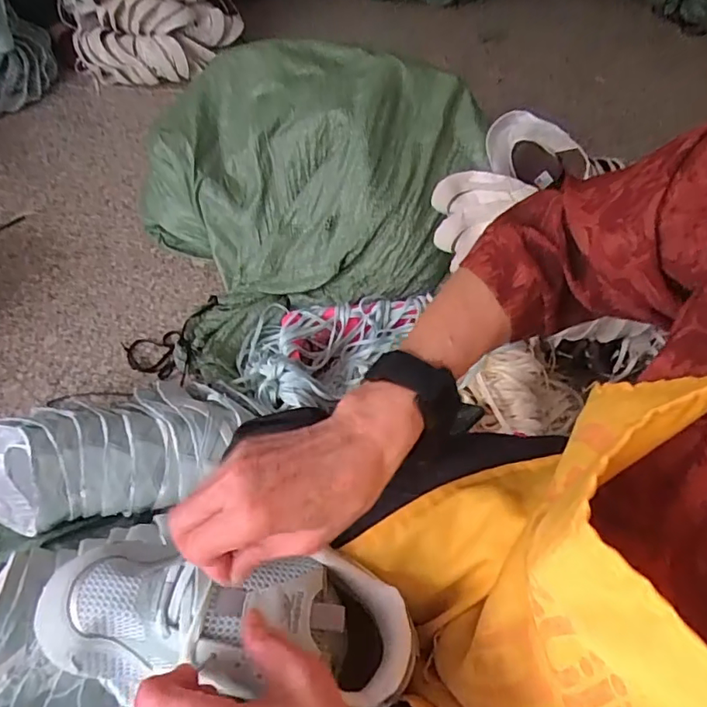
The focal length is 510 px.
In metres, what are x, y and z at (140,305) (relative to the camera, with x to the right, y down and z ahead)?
(-0.423, -0.096, 1.009)

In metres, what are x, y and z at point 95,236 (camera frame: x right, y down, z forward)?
(-0.569, -0.258, 1.113)

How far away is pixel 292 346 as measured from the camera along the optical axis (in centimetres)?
82.8

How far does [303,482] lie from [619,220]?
0.792 feet

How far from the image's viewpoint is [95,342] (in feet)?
3.15

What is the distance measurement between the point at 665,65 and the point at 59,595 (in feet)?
5.52

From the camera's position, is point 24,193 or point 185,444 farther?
point 24,193

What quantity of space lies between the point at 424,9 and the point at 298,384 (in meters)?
0.92

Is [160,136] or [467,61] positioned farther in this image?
[467,61]

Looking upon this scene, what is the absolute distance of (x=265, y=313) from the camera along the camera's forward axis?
3.103 feet

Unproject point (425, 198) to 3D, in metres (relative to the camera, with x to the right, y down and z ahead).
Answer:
(0.116, -0.251, 0.828)

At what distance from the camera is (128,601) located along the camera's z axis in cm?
33.5

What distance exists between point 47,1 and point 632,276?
1931 mm

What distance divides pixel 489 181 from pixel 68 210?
953mm

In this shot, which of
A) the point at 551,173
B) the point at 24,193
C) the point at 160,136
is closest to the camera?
the point at 551,173

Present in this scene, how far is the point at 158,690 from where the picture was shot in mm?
267

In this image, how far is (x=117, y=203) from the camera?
3.812 ft

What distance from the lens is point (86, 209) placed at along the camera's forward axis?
1.17 meters

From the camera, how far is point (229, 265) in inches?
39.92

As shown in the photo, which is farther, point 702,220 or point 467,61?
point 467,61

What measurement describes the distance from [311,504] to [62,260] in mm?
1017

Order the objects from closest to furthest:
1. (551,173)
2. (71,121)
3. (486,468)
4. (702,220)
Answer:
(702,220), (486,468), (551,173), (71,121)

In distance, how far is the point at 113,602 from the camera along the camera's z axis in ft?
1.10
